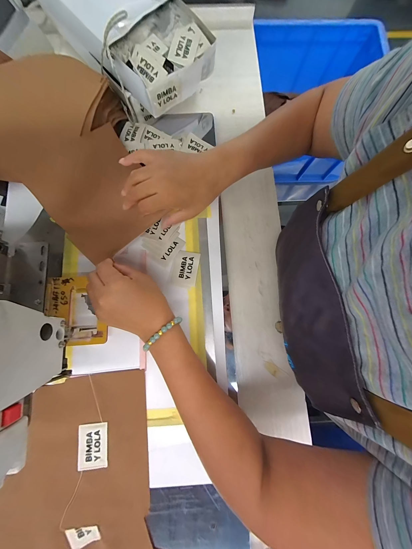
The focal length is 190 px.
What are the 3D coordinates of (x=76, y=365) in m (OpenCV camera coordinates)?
(-0.206, 0.144, 0.302)

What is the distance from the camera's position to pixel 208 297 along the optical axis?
1.067 feet

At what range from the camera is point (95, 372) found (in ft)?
0.980

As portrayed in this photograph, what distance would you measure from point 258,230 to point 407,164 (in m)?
0.219

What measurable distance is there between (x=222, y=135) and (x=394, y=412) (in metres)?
0.492

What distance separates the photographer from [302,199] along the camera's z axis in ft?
2.156

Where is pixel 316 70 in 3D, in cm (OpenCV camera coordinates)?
(35.3, -64.8, 60.5)

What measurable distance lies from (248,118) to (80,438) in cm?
64.9

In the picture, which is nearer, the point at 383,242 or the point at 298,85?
the point at 383,242

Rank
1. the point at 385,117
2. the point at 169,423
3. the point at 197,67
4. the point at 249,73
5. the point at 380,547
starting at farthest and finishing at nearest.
the point at 249,73
the point at 197,67
the point at 169,423
the point at 385,117
the point at 380,547

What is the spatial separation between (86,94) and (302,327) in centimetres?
47.2

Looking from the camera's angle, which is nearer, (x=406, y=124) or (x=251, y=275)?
(x=406, y=124)

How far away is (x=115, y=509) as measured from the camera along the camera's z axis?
0.874ft

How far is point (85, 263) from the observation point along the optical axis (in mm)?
325

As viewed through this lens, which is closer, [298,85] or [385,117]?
[385,117]

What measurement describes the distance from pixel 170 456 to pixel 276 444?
0.175m

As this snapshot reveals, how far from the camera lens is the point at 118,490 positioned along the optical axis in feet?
0.888

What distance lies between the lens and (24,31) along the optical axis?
0.380m

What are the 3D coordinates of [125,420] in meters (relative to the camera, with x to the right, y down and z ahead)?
(-0.123, 0.222, 0.290)

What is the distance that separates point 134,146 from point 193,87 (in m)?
0.152

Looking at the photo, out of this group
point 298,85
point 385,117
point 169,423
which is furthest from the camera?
point 298,85

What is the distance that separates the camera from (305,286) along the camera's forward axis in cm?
23.4

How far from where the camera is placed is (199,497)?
0.907ft
